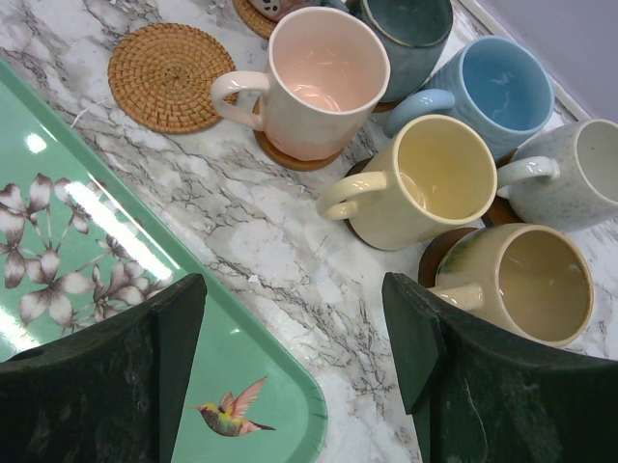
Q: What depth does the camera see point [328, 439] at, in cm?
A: 29.7 cm
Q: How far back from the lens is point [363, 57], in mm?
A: 287 mm
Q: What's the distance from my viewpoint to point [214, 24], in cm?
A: 35.6 cm
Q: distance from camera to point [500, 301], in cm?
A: 25.3 cm
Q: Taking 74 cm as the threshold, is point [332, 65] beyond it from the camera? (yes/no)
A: no
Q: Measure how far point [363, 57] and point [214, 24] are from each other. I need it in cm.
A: 16.1 cm
